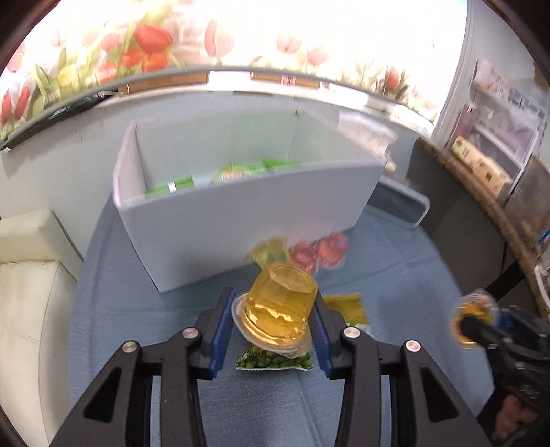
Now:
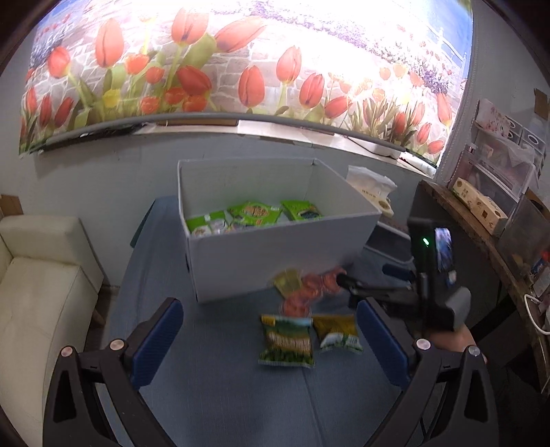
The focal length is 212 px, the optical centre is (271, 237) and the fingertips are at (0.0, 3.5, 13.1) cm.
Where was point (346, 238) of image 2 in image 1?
[343, 194]
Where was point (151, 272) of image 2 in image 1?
[108, 258]
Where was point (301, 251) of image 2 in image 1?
[285, 213]
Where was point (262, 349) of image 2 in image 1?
[240, 352]
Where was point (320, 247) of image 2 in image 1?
[311, 207]
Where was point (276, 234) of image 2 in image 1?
[250, 190]
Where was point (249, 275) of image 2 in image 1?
[217, 250]
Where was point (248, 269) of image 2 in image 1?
[213, 241]
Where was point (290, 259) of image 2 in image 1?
[273, 225]
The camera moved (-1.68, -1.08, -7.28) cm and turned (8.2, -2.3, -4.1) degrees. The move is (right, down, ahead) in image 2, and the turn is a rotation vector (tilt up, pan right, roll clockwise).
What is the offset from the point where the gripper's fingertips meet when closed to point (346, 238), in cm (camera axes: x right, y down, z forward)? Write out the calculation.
Same point in image 1: (343, 194)
Lens distortion: small
With the camera's turn undone = (343, 194) rotated by (-8.2, 2.3, 4.1) degrees = (353, 230)
Parallax in y = 230 - 238 = -8 px, too small to triangulate
Estimated depth ≈ 30.5 cm
Right of the camera ≈ 11.2 cm
Down from the camera ≈ 0.1 cm
From the fingertips = (right, down, depth) - fingertips = (11.2, 0.1, 30.5) - (0.0, 3.5, 13.1) = (11.2, -3.4, 17.4) cm
Between the fingers? no
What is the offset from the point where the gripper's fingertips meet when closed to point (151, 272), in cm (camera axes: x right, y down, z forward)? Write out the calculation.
Same point in image 1: (108, 258)
Lens distortion: too large to triangulate
Estimated depth ≈ 28.5 cm
Right of the camera ≈ -18.4 cm
Down from the camera ≈ 5.4 cm
From the fingertips = (right, down, depth) - fingertips = (-18.4, 5.4, 28.5) - (0.0, 3.5, 13.1) = (-18.4, 1.9, 15.4) cm
Between the fingers? no
